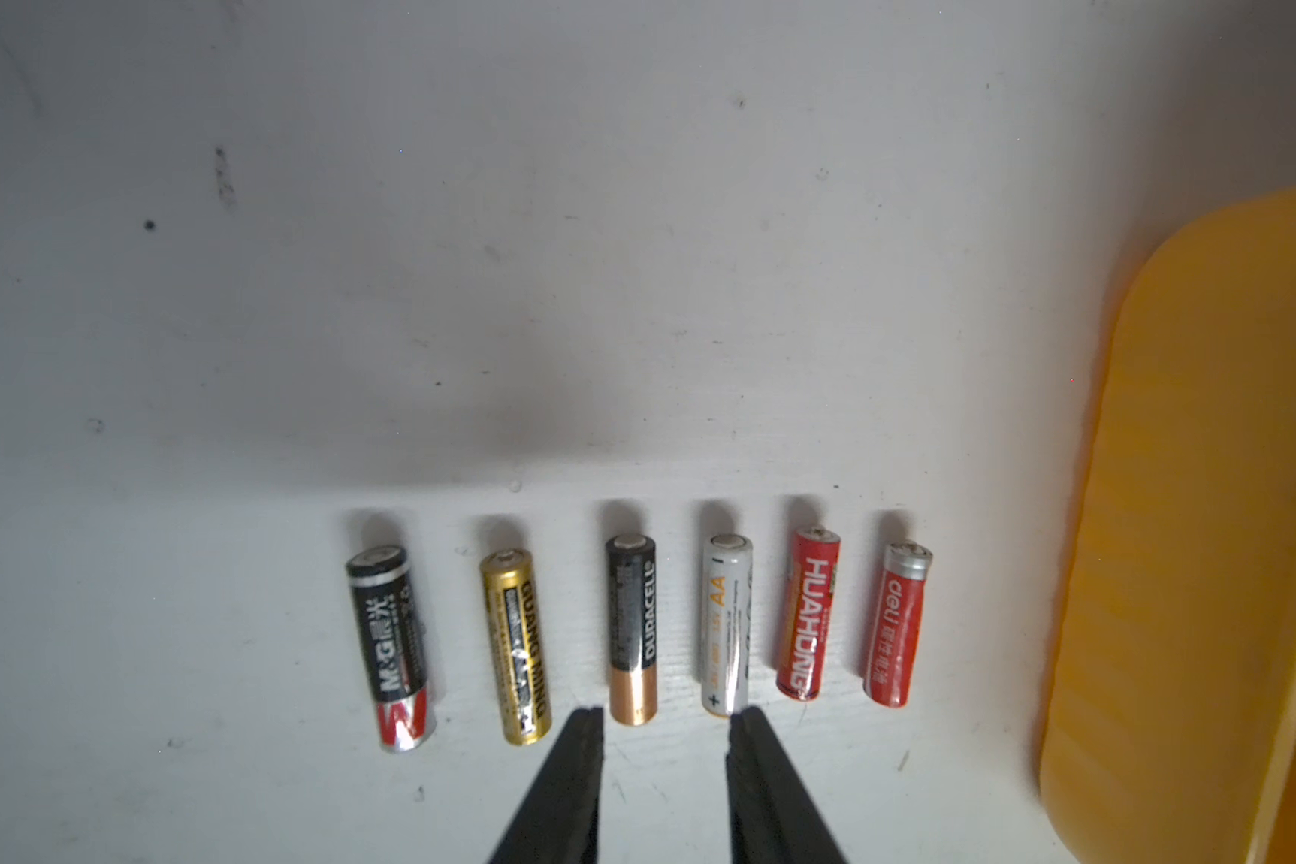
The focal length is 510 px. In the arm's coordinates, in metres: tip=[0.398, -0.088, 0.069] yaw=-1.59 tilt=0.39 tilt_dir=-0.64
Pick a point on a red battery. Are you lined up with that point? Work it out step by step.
Red battery: pixel (814, 542)
Where the gripper would land: (635, 620)
Error right in the image: about 0.052 m
Error up in the image: about 0.016 m
Image right, in the arm's axes = (cos(yaw), sin(yaw)) = (cos(-1.59), sin(-1.59)) = (-0.019, -1.000)
Image up, in the arm's axes = (-sin(yaw), cos(yaw)) = (1.000, -0.019)
Move = error right * image right + error up * image up = 0.052 * (-0.019, -1.000) + 0.016 * (1.000, -0.019) = (0.015, -0.052) m
Target = tip + move = (0.398, -0.088) + (0.015, -0.052) = (0.413, -0.140) m
Distance to move = sqrt(0.015^2 + (-0.052)^2) = 0.054 m
Lined up (within 0.02 m)? 0.054 >= 0.02, so no
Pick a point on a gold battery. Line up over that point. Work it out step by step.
Gold battery: pixel (509, 587)
Where the gripper would land: (635, 620)
Error right in the image: about -0.032 m
Error up in the image: about 0.011 m
Image right, in the arm's axes = (cos(yaw), sin(yaw)) = (cos(-1.59), sin(-1.59)) = (-0.019, -1.000)
Image up, in the arm's axes = (-sin(yaw), cos(yaw)) = (1.000, -0.019)
Move = error right * image right + error up * image up = -0.032 * (-0.019, -1.000) + 0.011 * (1.000, -0.019) = (0.012, 0.032) m
Target = tip + move = (0.398, -0.088) + (0.012, 0.032) = (0.410, -0.056) m
Distance to move = sqrt(0.012^2 + 0.032^2) = 0.034 m
Lined up before the move (within 0.02 m)? 0.034 >= 0.02, so no
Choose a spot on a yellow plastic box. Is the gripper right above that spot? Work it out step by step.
Yellow plastic box: pixel (1220, 768)
Where the gripper would land: (635, 620)
Error right in the image: about 0.143 m
Error up in the image: about -0.032 m
Image right, in the arm's axes = (cos(yaw), sin(yaw)) = (cos(-1.59), sin(-1.59)) = (-0.019, -1.000)
Image up, in the arm's axes = (-sin(yaw), cos(yaw)) = (1.000, -0.019)
Move = error right * image right + error up * image up = 0.143 * (-0.019, -1.000) + (-0.032) * (1.000, -0.019) = (-0.035, -0.142) m
Target = tip + move = (0.398, -0.088) + (-0.035, -0.142) = (0.363, -0.230) m
Distance to move = sqrt((-0.035)^2 + (-0.142)^2) = 0.146 m
Lined up (within 0.02 m)? 0.146 >= 0.02, so no
